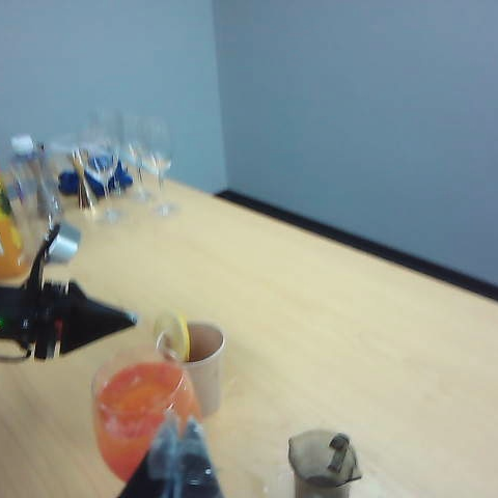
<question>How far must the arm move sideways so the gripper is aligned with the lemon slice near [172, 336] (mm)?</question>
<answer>left: 58 millimeters</answer>
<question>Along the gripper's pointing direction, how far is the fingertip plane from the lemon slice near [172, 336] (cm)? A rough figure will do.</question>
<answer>34 centimeters</answer>
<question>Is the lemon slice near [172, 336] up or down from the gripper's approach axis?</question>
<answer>down</answer>
